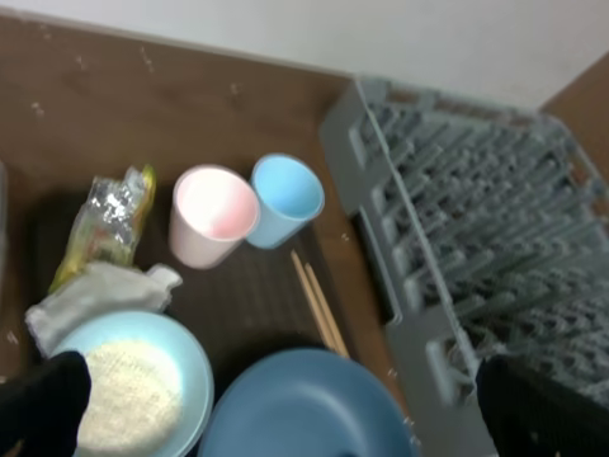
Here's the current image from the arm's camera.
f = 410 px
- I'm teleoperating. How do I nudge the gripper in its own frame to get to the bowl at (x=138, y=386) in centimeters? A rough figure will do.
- About 12 centimeters to the left, 19 centimeters down and 17 centimeters forward.
